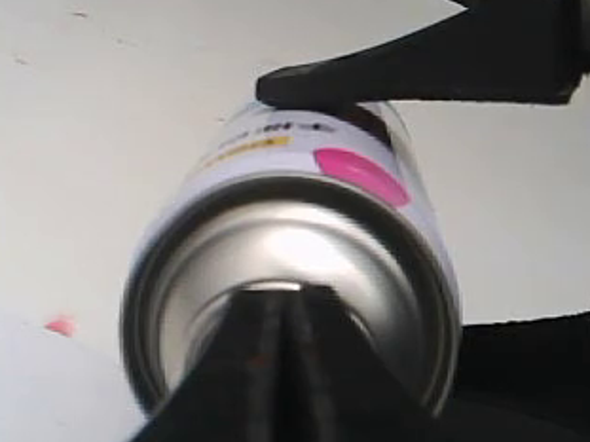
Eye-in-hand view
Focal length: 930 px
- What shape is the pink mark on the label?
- The pink mark is oval.
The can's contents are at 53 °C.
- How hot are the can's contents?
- 53 °C
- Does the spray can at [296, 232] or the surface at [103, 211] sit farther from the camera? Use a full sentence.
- Out of the spray can at [296, 232] and the surface at [103, 211], the one further from the camera is the surface at [103, 211].
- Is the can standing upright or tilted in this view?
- It appears tilted, with one metal end facing the camera.
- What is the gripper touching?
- A metal can
